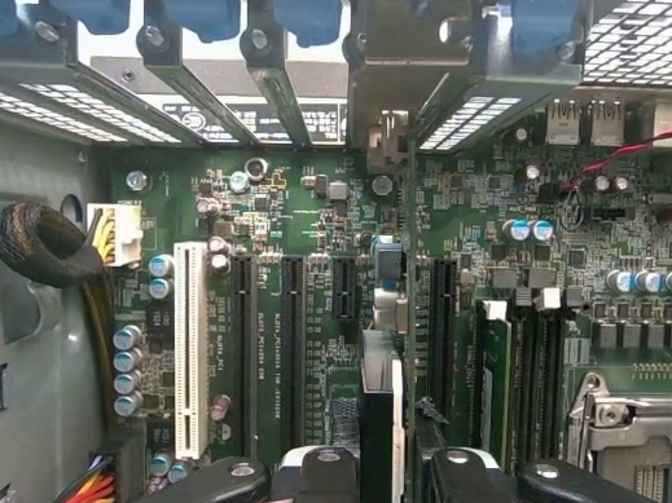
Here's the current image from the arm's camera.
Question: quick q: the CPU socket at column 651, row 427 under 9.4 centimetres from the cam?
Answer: no

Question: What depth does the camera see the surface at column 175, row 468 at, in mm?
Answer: roughly 210 millimetres

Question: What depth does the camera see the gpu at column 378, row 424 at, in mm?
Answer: roughly 126 millimetres

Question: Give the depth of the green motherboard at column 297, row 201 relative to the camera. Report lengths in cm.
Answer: roughly 21.2 centimetres

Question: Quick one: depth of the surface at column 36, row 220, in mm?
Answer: roughly 157 millimetres

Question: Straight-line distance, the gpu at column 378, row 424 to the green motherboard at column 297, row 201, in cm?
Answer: roughly 11.0 centimetres

